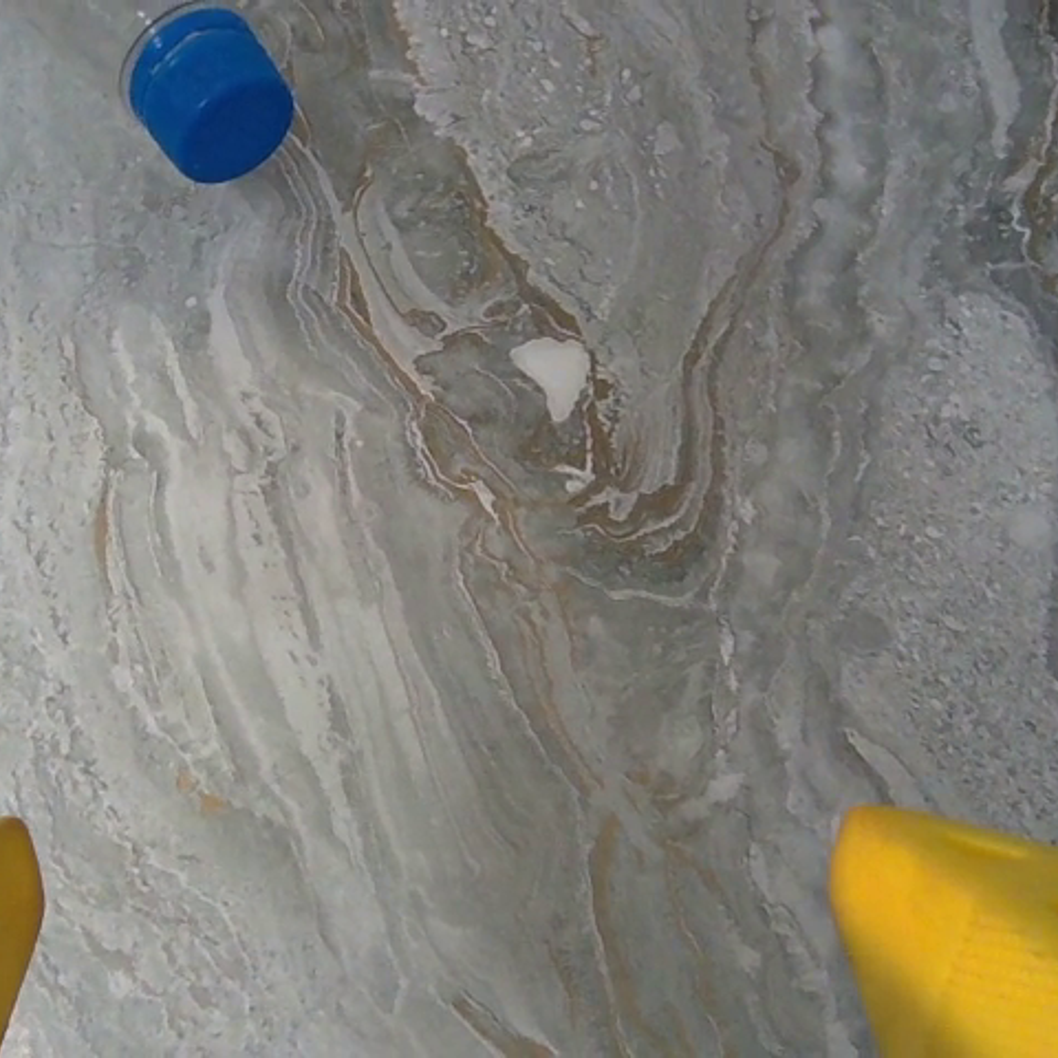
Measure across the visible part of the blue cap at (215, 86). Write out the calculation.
Real size ~ 2.9 cm
Edge pixels: (153, 136), (263, 49)
Size in pixels = sqrt((263 - 153)**2 + (136 - 49)**2) = 140 px
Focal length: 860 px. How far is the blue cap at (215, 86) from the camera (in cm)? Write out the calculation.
Depth = focal length * real size / size in pixels = 860 * 2.9 / 140 = 17.8 cm
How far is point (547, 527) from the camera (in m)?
0.20
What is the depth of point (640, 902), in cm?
18.6
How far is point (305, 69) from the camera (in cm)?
22.3
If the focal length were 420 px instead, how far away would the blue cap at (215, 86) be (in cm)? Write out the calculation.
Depth = focal length * real size / size in pixels = 420 * 2.9 / 140 = 8.7 cm
